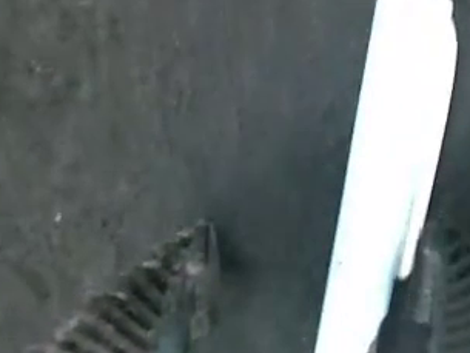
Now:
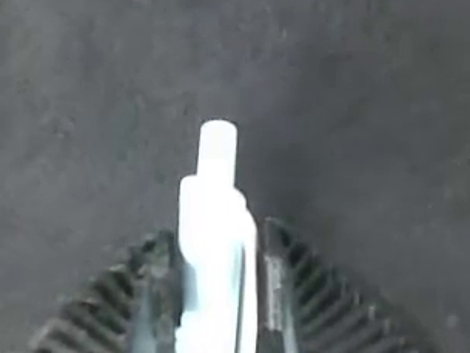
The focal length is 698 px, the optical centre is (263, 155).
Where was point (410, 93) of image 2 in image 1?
out of view
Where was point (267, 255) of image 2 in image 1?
moved
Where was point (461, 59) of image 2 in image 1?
out of view
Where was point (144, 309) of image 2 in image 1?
on the gripper
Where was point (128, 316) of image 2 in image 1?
on the gripper
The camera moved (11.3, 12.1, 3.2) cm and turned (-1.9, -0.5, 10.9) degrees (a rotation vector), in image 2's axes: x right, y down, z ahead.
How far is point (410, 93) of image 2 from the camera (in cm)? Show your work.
Same point in image 1: out of view, so can't triangulate
Depth by eye ~ 14.0 cm
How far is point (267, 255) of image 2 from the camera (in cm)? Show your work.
Same point in image 1: it moved, so can't triangulate
Depth by eye ~ 12.0 cm
